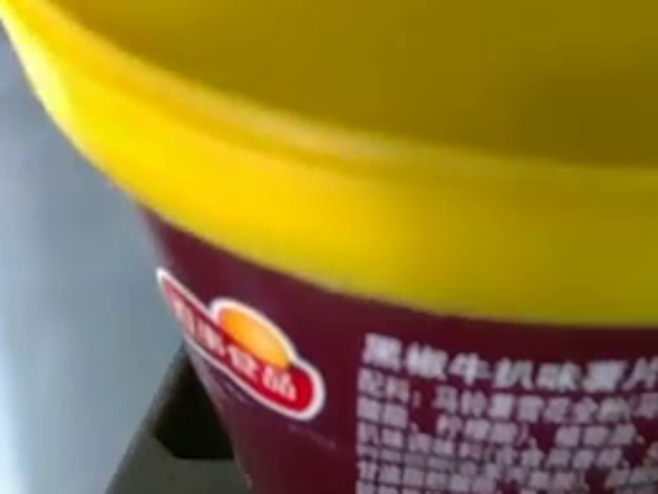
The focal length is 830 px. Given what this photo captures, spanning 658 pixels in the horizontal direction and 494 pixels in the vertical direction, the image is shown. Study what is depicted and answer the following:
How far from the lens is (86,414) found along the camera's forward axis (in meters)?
0.282

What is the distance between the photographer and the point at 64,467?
269 millimetres

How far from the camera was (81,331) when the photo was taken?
0.306 metres

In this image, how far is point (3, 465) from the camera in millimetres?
271

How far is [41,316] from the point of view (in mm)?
311
